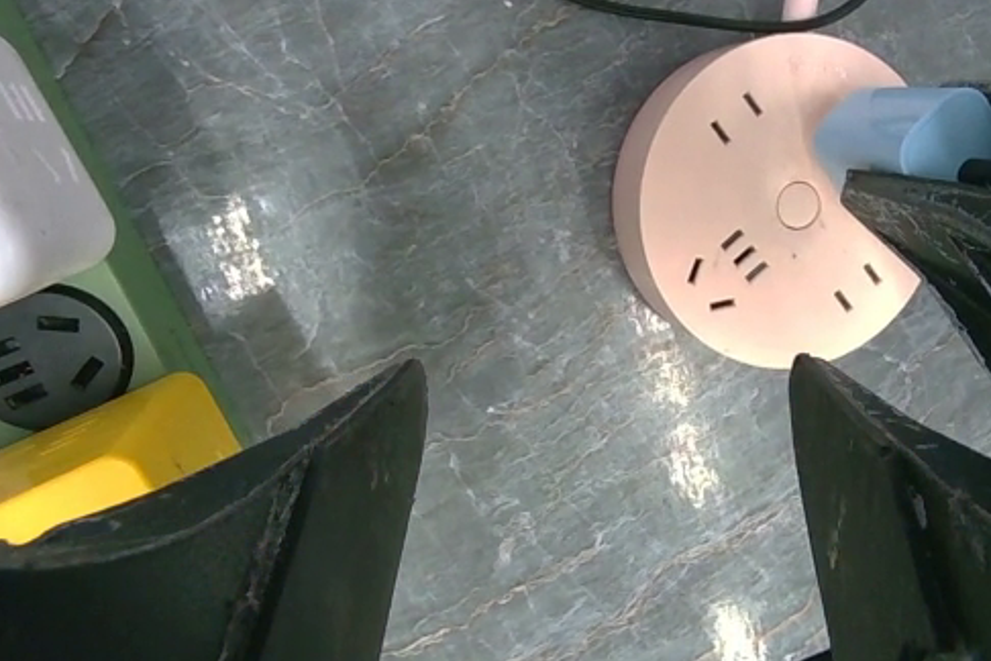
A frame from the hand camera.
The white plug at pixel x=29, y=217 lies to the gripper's left.
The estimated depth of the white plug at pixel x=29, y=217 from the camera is 14 centimetres.
